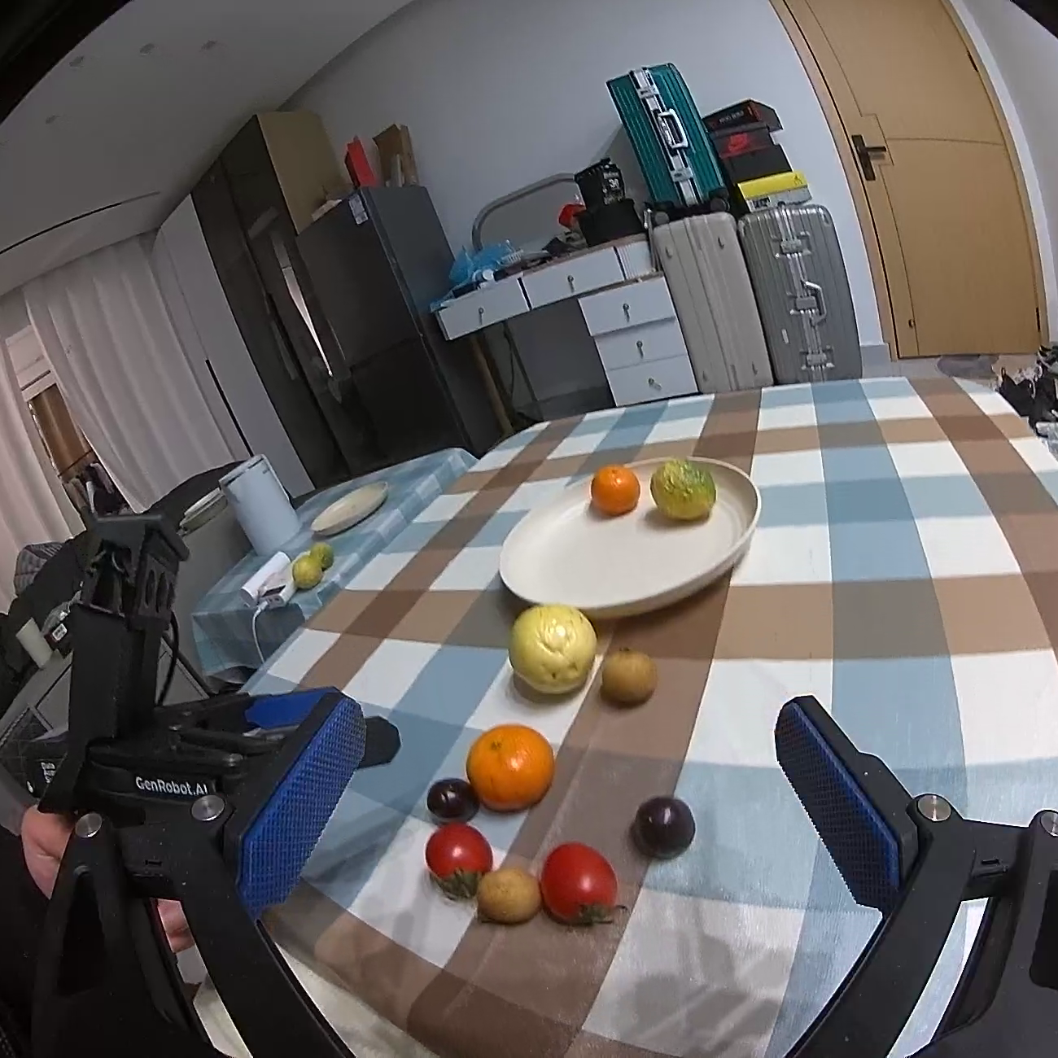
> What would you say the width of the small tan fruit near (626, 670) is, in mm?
The small tan fruit near (626, 670) measures 29 mm across.
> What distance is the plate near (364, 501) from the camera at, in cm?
In this image, the depth of the plate near (364, 501) is roughly 103.6 cm.
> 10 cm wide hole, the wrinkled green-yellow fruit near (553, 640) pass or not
yes
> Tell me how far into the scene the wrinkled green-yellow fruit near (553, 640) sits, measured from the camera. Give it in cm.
The wrinkled green-yellow fruit near (553, 640) sits 25.7 cm from the camera.
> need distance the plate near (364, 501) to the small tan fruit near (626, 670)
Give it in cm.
Straight-line distance, the plate near (364, 501) to the small tan fruit near (626, 670): 94.3 cm.
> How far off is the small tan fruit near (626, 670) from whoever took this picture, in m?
Looking through the camera, the small tan fruit near (626, 670) is about 0.248 m away.
